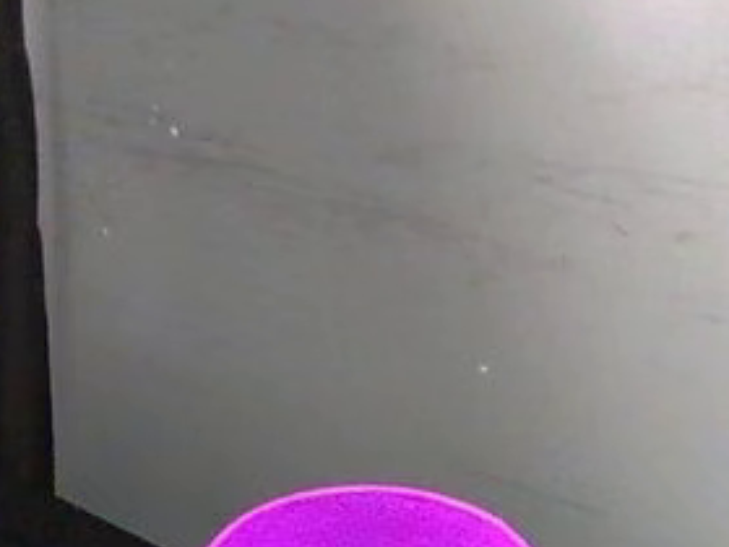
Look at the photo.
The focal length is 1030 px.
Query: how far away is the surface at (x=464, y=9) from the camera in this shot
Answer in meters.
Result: 0.755
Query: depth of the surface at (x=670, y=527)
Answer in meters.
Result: 0.780
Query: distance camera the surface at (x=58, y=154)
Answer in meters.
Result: 1.009
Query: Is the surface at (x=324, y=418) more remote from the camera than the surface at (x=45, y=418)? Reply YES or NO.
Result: NO
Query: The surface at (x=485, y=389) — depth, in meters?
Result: 0.827
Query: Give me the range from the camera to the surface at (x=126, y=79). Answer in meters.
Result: 0.938
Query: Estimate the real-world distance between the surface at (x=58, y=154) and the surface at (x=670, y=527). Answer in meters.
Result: 0.655
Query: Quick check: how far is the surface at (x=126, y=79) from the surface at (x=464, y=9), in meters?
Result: 0.348
